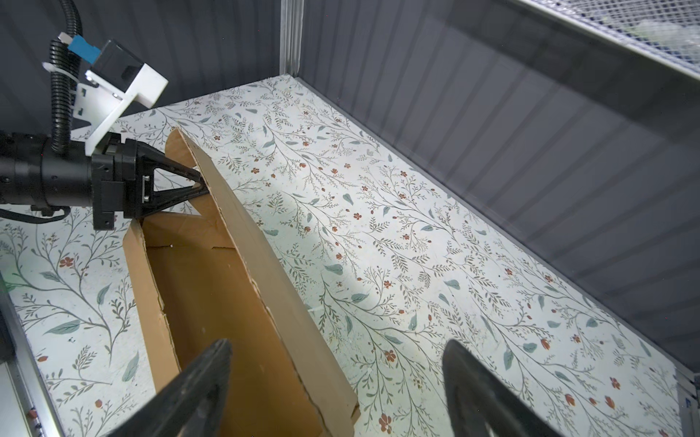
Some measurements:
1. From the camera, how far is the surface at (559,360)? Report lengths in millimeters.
~417 millimeters
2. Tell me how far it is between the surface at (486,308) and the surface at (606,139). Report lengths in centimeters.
~33.7 centimeters
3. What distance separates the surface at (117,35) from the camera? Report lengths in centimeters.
~48.8 centimeters
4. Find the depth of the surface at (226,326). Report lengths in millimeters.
~301 millimeters
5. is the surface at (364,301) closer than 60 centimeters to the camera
Yep
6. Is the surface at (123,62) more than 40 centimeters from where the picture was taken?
Nope
